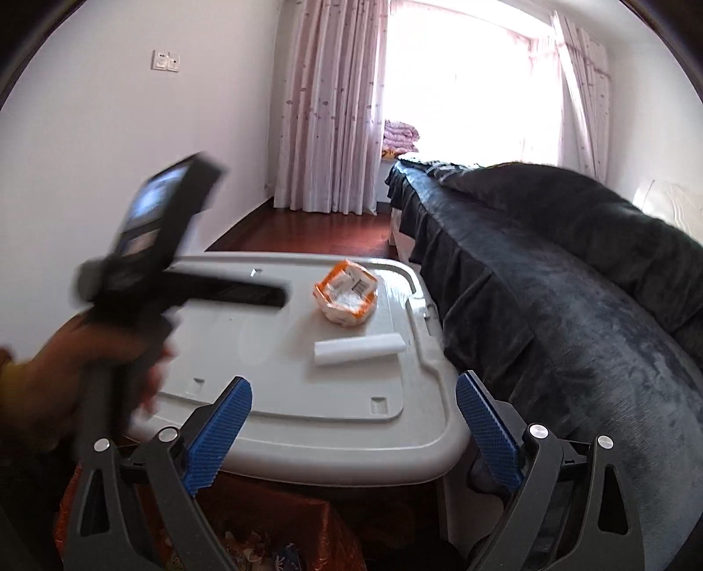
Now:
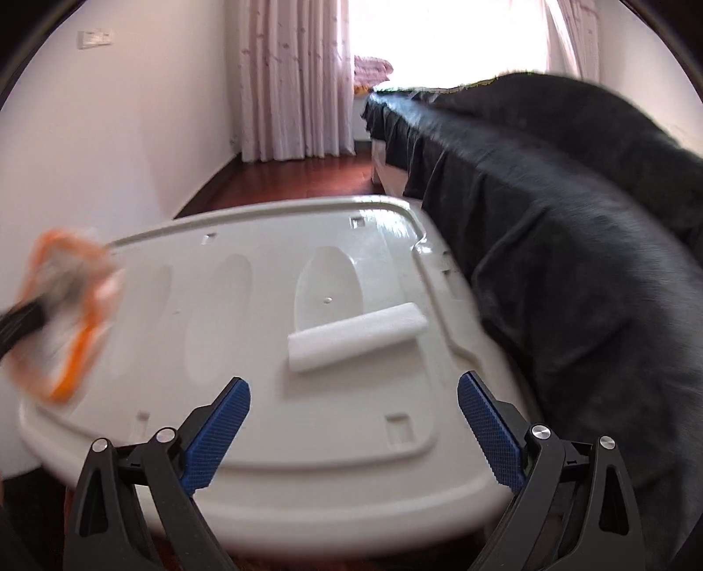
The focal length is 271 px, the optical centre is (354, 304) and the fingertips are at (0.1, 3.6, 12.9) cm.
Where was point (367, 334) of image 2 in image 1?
[366, 348]
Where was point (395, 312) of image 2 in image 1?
[386, 337]
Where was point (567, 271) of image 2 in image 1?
[500, 314]
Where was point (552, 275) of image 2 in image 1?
[494, 319]
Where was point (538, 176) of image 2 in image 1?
[495, 251]
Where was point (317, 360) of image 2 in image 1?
[332, 359]
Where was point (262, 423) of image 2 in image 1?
[290, 391]
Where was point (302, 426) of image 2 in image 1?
[317, 395]
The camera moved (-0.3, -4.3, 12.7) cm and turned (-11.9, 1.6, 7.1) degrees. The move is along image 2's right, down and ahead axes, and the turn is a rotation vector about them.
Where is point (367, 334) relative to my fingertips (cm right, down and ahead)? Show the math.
Match in image 1: (366, 348)
Lens distortion: small
Corrected for the turn = (366, 348) rotated by (11.9, -1.6, -7.1) degrees = (360, 290)
Parallax in y = 290 - 334 = -44 px
Pixels from centre = 290 - 304 = -14 px
Depth = (focal length × move down - pixels from centre × move ahead) / parallax = (271 × (-4.3) - (-14) × 12.7) / (-44) = (-1165.3 - (-177.8)) / (-44) = -987.5 / (-44) = 22.4 cm
Right of the camera = (x - centre x) × depth / focal length = (367 - 354) × 22.4 / 271 = 1.1 cm
Down from the camera = (y - centre y) × depth / focal length = (334 - 304) × 22.4 / 271 = 2.5 cm
Offset = (right, down, depth) - fingertips = (1.1, 2.5, 22.4) - (0.1, 3.6, 12.9) = (1.0, -1.1, 9.5) cm
Would the fingertips close on that exact spot? no
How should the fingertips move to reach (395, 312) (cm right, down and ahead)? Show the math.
Match in image 1: (386, 337)
Lens distortion: small
Corrected for the turn = (386, 337) rotated by (11.9, -1.6, -7.1) degrees = (379, 277)
Parallax in y = 277 - 312 = -35 px
Pixels from centre = 277 - 304 = -27 px
Depth = (focal length × move down - pixels from centre × move ahead) / parallax = (271 × (-4.3) - (-27) × 12.7) / (-35) = (-1165.3 - (-342.9)) / (-35) = -822.4 / (-35) = 23.5 cm
Right of the camera = (x - centre x) × depth / focal length = (395 - 354) × 23.5 / 271 = 3.6 cm
Down from the camera = (y - centre y) × depth / focal length = (312 - 304) × 23.5 / 271 = 0.7 cm
Offset = (right, down, depth) - fingertips = (3.6, 0.7, 23.5) - (0.1, 3.6, 12.9) = (3.5, -2.9, 10.6) cm
Would the fingertips close on that exact spot? no
